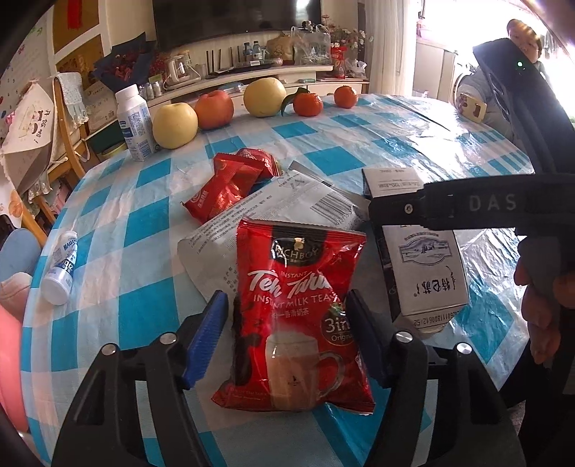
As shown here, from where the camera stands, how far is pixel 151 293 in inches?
5.52

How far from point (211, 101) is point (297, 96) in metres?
0.153

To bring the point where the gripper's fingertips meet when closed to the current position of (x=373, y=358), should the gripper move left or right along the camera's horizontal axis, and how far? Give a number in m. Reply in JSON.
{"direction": "right", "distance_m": 0.032}

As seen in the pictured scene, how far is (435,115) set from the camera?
0.426 meters

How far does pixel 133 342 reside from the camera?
0.372ft

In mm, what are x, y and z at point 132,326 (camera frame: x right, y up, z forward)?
(-114, -64, 122)

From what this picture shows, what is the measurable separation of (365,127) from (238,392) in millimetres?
384

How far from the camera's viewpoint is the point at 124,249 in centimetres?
17.1

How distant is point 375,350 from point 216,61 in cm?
175.9

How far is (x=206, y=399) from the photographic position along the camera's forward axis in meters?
0.094

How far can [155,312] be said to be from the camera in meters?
0.130

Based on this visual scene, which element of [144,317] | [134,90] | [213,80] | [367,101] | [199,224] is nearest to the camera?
[144,317]

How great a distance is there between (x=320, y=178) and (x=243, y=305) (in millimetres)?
161

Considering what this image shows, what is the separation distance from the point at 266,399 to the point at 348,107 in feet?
1.609

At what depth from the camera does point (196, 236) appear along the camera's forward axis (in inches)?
6.03

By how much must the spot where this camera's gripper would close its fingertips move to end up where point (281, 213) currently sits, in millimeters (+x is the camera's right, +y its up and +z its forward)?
(-5, 52, 27)

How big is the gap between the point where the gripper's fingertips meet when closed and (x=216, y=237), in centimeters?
6.3

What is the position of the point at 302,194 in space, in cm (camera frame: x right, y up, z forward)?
(1.0, 3.5, 17.3)

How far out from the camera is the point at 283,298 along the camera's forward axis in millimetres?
107

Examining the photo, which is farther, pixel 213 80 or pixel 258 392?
pixel 213 80

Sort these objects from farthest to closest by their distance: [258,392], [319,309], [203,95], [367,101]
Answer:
[367,101] → [203,95] → [319,309] → [258,392]

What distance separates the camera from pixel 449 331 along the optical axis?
0.110m

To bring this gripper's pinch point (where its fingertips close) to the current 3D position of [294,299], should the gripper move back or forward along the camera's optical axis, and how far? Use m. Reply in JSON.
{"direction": "back", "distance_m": 0.024}

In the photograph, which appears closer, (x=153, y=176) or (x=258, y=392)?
(x=258, y=392)

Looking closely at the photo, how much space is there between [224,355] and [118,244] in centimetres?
16.2

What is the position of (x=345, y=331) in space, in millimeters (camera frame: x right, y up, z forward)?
(26, -43, 95)

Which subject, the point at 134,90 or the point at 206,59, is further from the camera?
the point at 206,59
